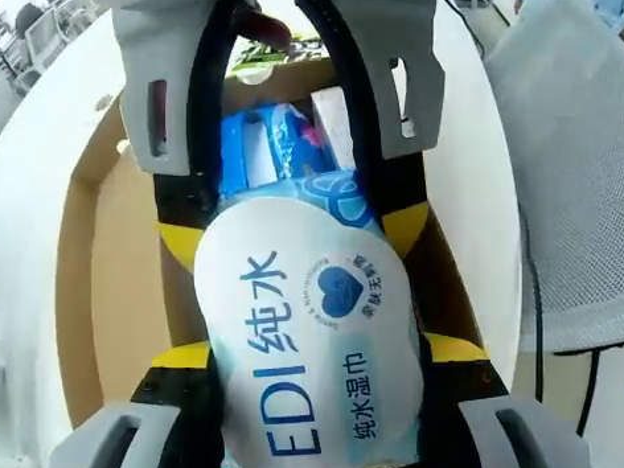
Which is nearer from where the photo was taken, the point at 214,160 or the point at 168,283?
the point at 214,160

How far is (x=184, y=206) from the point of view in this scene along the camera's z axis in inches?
3.89

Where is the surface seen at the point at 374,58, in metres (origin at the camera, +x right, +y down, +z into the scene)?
(0.018, -0.050, 0.068)

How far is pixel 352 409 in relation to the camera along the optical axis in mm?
77

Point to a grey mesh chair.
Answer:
[618,177]

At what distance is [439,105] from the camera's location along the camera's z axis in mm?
79

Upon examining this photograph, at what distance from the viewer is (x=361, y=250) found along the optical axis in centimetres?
9.6

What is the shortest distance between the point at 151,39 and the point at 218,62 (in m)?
0.03

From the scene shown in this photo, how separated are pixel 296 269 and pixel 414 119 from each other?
63 millimetres

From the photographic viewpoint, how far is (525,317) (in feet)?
0.66

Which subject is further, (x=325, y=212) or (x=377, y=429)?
(x=325, y=212)

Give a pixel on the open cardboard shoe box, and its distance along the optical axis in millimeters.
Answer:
(109, 283), 181 millimeters

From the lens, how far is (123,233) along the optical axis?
0.18 m

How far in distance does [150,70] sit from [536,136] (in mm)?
387

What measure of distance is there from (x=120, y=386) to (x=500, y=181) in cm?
40.1

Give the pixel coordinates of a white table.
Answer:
(9, 217)

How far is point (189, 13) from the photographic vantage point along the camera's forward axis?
5.4cm

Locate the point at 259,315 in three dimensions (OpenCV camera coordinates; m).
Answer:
(-0.017, 0.027, 0.089)

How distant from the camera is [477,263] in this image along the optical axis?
0.22 m

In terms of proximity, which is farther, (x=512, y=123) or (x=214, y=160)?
(x=512, y=123)
